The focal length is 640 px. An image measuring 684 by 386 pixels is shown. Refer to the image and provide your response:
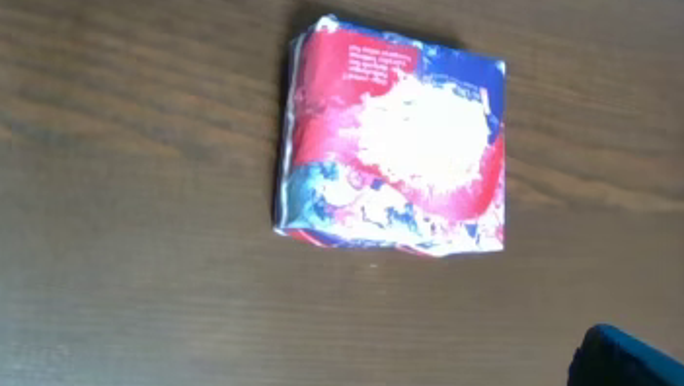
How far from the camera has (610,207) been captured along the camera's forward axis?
1.678ft

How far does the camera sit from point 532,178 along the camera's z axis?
0.476m

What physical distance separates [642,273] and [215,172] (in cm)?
34.8

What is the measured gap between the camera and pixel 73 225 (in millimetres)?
324

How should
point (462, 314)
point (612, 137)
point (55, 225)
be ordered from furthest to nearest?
point (612, 137), point (462, 314), point (55, 225)

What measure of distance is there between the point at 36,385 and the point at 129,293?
63mm

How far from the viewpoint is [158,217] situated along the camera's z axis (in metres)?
0.346

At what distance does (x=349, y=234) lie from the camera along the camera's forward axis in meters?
0.341

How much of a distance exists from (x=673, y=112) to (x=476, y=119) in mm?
269

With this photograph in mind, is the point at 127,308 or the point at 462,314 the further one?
the point at 462,314

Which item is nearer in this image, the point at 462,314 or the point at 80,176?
the point at 80,176

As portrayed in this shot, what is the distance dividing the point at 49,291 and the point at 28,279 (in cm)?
1.2

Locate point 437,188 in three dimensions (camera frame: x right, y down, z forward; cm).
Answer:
(5.1, -0.3, 35.9)

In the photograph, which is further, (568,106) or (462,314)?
(568,106)

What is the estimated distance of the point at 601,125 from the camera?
1.683 feet

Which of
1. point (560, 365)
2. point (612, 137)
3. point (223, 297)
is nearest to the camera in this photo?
point (223, 297)

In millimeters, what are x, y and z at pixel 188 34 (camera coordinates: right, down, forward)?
(-91, -94, 359)

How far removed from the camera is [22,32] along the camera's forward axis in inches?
12.42

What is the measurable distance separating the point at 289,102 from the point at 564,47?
246 mm

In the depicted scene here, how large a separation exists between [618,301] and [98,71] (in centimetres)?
40.8

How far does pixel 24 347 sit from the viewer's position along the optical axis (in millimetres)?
310

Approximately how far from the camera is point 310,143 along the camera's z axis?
13.32 inches

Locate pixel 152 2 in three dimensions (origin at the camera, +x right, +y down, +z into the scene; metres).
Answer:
(-0.110, -0.110, 0.350)
